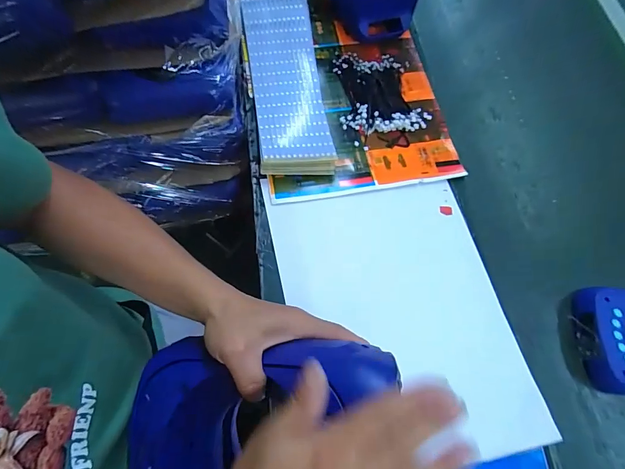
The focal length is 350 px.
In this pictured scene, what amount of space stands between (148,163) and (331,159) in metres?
0.356

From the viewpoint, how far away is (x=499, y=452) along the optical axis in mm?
488

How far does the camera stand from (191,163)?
717 millimetres

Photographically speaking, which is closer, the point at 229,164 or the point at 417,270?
the point at 417,270

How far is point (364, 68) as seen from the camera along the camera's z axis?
735mm

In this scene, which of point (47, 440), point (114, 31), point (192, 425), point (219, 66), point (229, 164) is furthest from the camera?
point (229, 164)

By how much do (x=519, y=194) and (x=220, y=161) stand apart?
0.580 meters

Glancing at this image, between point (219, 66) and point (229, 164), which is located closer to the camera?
point (219, 66)

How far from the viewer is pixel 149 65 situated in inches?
22.92

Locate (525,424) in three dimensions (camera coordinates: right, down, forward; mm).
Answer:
(308, 274, 504)

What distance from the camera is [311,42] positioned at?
2.501 feet

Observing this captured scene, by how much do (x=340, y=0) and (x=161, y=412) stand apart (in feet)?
2.668

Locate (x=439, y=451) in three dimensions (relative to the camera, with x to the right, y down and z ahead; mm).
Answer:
(78, 134, 215)

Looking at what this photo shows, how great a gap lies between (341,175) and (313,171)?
2.20 inches

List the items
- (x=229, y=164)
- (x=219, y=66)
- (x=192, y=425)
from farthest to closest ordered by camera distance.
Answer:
(x=229, y=164)
(x=219, y=66)
(x=192, y=425)

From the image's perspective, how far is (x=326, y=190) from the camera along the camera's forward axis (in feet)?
2.110

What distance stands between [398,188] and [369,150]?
0.307ft

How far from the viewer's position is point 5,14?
1.472 ft

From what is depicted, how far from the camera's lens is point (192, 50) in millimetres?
573

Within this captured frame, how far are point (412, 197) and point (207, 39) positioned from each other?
43.0 centimetres

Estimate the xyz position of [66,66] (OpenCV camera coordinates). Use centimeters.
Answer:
(-37.3, -25.5, 54.6)

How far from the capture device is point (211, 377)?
28.9 centimetres

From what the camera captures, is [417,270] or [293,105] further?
[293,105]
